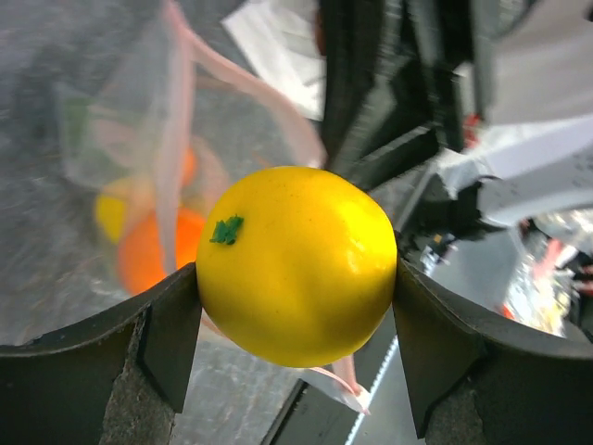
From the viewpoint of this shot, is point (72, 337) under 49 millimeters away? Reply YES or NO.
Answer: NO
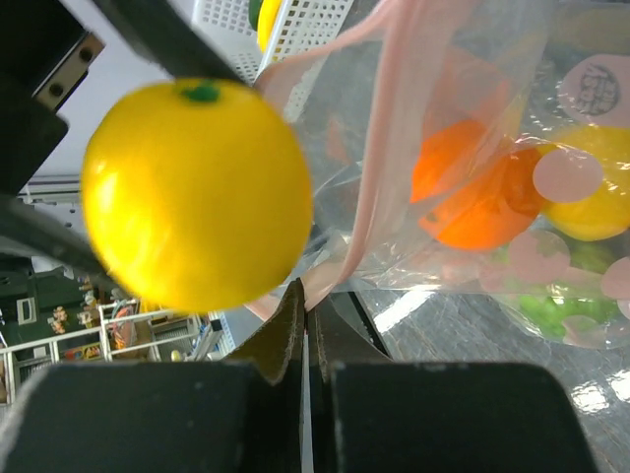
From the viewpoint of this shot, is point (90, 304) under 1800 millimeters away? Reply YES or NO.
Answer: NO
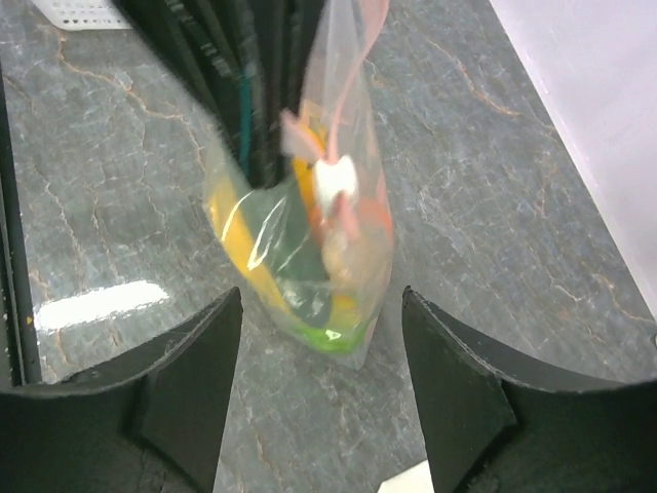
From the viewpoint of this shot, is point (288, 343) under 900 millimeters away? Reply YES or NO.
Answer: YES
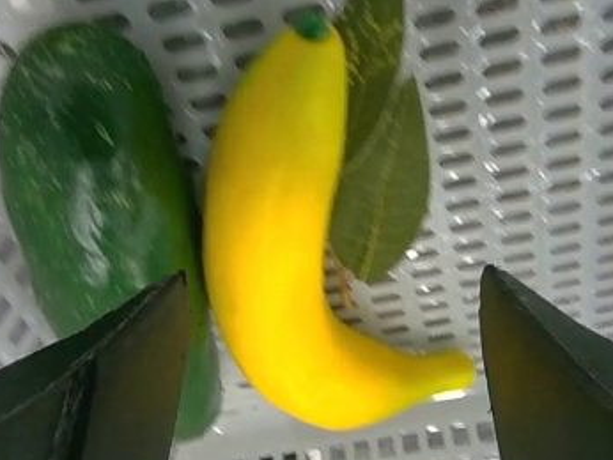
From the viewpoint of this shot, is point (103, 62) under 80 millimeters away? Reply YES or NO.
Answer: NO
